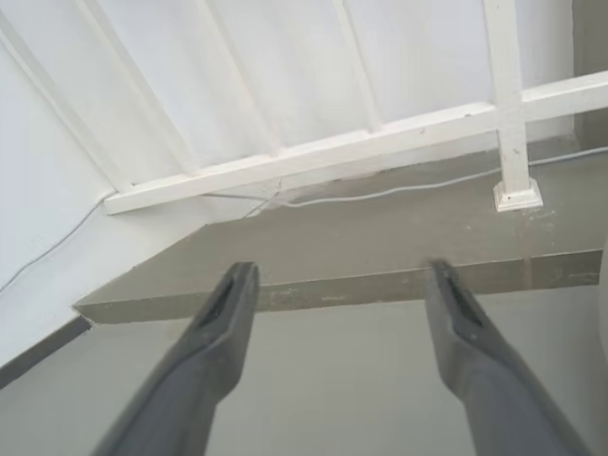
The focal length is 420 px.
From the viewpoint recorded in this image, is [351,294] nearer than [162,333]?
Yes

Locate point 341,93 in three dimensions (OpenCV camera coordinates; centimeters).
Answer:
(8.3, -29.8, 92.1)

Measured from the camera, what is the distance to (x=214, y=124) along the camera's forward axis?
1.052 m

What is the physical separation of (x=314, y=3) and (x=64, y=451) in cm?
98.2

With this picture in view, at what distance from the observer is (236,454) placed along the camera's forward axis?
617 millimetres

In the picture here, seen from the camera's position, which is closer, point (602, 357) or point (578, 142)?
point (602, 357)

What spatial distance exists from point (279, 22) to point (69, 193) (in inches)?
23.13

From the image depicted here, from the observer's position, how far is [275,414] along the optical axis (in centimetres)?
64.4

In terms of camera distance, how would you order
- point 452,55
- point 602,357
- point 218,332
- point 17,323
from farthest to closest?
point 17,323 → point 452,55 → point 602,357 → point 218,332

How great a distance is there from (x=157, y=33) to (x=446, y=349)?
1.029m

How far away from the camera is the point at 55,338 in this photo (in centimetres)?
103.5

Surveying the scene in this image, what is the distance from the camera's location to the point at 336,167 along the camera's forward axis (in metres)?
1.004

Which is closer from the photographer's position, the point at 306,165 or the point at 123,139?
the point at 306,165

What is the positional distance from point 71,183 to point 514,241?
2.944 feet

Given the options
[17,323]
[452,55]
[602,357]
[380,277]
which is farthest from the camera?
[17,323]

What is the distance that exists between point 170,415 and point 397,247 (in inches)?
27.19

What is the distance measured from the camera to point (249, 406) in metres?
0.678

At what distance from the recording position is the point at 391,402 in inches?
22.89

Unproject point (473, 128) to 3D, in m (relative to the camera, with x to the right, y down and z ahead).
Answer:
(0.267, -0.156, 0.636)

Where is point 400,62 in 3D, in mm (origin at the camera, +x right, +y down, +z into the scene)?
(201, -341, 849)

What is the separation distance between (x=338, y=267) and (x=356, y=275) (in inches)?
1.97

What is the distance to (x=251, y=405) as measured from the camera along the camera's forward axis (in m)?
0.676

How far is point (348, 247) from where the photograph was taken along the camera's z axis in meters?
0.788
